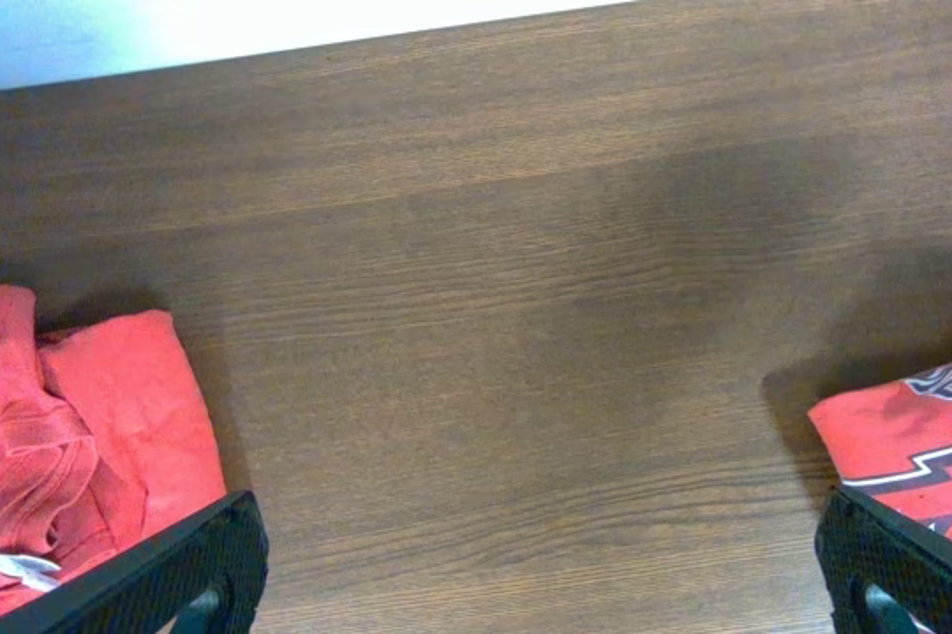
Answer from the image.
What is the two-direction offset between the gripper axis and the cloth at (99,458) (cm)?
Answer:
You'd move 29.0 cm to the left and 17.2 cm down.
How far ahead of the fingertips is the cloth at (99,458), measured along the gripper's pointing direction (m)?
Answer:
0.218 m in the pointing direction.
